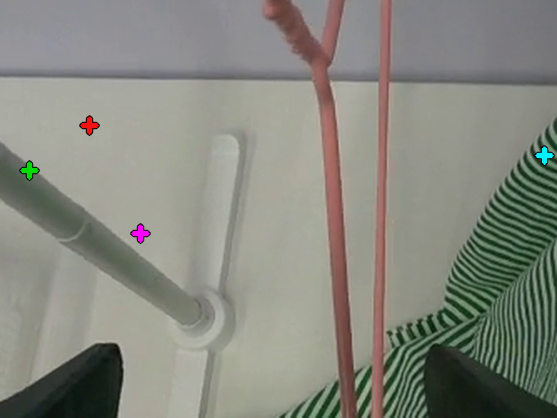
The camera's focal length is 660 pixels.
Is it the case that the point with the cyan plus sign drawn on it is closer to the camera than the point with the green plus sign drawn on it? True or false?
False.
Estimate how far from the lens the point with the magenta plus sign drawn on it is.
0.653 m.
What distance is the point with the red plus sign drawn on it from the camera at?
0.724 m.
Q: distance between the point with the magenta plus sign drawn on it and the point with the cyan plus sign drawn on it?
0.409 m.
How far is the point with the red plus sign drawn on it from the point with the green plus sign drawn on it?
0.425 m.
